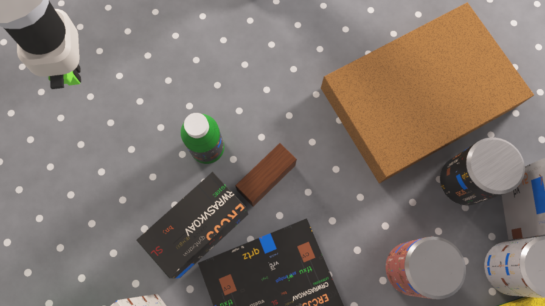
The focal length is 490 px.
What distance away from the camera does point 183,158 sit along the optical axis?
0.74 m

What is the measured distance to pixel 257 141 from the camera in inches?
29.28

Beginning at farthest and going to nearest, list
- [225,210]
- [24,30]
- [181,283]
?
[181,283]
[225,210]
[24,30]

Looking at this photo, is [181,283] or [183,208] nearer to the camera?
[183,208]

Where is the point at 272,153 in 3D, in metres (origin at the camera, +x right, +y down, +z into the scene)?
(0.000, 0.001, 0.694)

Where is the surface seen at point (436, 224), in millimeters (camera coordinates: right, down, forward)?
(237, 103, 715)

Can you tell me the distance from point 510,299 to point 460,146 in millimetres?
228

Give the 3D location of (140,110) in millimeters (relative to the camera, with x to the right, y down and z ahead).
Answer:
(-201, -65, 755)

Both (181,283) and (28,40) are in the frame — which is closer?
(28,40)

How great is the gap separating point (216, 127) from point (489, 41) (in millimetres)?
425

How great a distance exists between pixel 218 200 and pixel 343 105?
22.5 centimetres

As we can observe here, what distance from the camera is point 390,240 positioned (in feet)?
2.33

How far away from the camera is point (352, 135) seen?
731mm

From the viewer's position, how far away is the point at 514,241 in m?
0.65

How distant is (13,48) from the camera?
0.78 metres

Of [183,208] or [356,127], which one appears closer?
[183,208]

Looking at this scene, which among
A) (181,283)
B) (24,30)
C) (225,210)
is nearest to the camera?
(24,30)

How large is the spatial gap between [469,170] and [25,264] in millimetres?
617

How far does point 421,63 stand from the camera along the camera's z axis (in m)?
0.72

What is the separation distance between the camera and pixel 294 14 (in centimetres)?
79.5

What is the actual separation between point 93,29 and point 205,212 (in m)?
0.37

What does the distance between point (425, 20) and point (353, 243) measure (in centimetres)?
37.7

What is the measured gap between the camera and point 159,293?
0.69m
